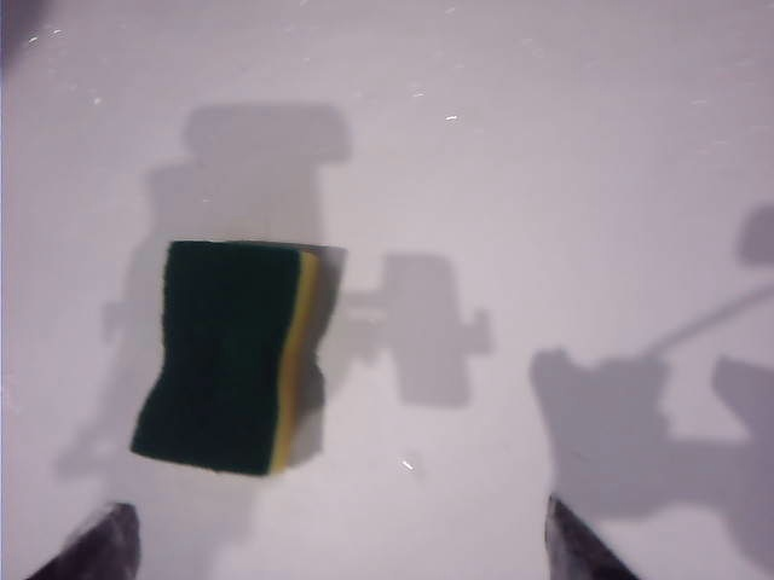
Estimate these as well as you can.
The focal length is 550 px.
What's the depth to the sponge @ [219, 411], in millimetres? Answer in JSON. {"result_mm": 252}
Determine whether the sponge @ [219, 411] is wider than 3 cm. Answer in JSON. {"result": true}
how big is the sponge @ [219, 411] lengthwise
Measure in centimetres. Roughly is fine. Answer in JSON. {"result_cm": 10}
